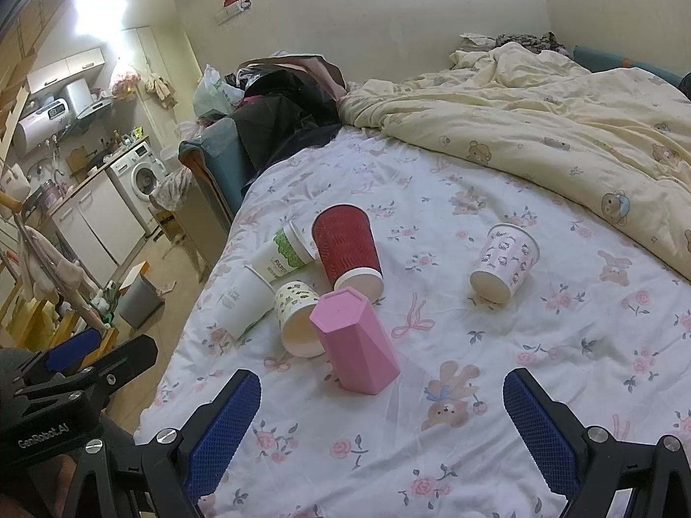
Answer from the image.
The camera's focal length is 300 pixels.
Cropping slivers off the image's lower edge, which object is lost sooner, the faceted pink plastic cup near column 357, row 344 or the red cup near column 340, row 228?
The faceted pink plastic cup.
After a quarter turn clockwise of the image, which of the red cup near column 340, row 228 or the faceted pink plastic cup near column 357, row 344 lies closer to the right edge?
The red cup.
